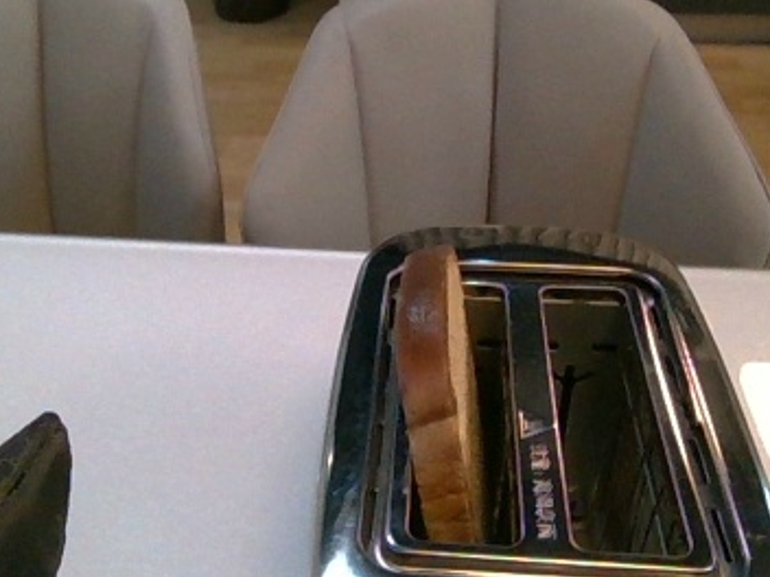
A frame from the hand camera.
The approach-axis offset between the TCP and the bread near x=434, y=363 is 6.3 in.
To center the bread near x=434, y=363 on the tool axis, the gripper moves 0.7 in right and 4.3 in down.
